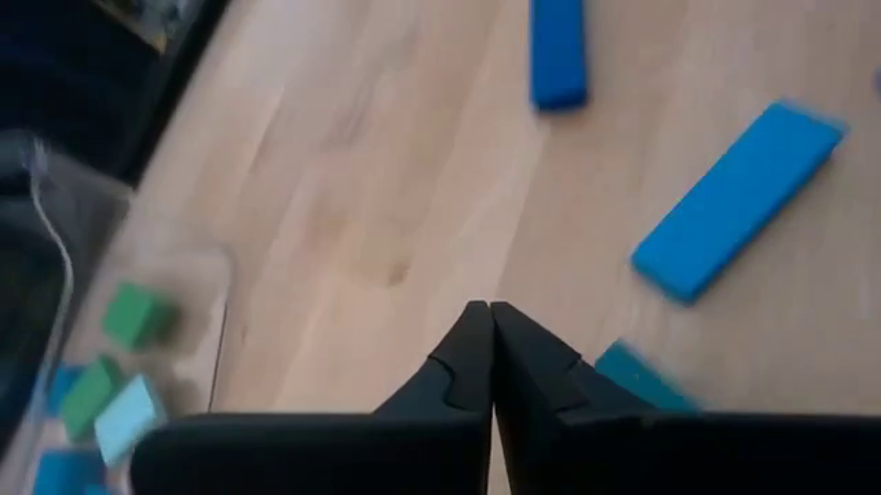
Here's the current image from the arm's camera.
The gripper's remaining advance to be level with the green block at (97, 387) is 107 mm.
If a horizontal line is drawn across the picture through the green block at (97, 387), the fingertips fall above it.
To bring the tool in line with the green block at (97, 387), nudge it left.
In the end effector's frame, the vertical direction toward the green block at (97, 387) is down.
